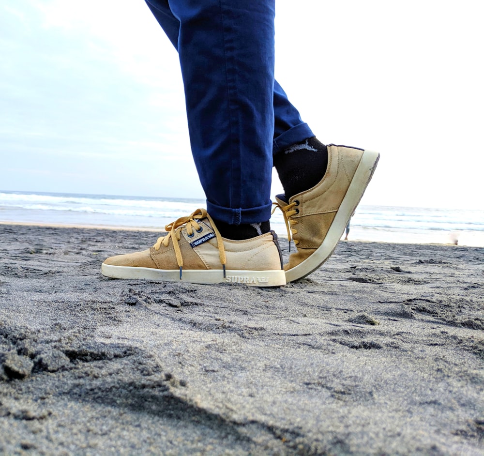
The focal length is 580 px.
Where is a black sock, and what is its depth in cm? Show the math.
Pixel: (301, 166)
Edge pixels: (283, 188), (321, 142)
Size in pixels = √((321 - 283)² + (188 - 142)²) = 60 px
True size ≈ 9.8 cm
Depth = focal length · true size / size in pixels = 580 · 9.8 / 60 = 94.7 cm
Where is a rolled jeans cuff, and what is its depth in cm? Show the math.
Pixel: (239, 214)
Edge pixels: (206, 211), (270, 215)
Size in pixels = √((270 - 206)² + (215 - 211)²) = 64 px
True size ≈ 9.9 cm
Depth = focal length · true size / size in pixels = 580 · 9.9 / 64 = 89.7 cm
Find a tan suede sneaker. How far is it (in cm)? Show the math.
Pixel: (203, 257)
Edge pixels: (105, 260), (281, 257)
Size in pixels = √((281 - 105)² + (260 - 257)²) = 176 px
True size ≈ 28.3 cm
Depth = focal length · true size / size in pixels = 580 · 28.3 / 176 = 93.3 cm
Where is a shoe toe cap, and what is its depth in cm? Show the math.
Pixel: (132, 260)
Edge pixels: (104, 261), (152, 259)
Size in pixels = √((152 - 104)² + (261 - 259)²) = 48 px
True size ≈ 8.0 cm
Depth = focal length · true size / size in pixels = 580 · 8.0 / 48 = 96.7 cm
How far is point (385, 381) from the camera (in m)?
0.578
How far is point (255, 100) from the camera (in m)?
0.837
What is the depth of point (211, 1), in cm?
79.9
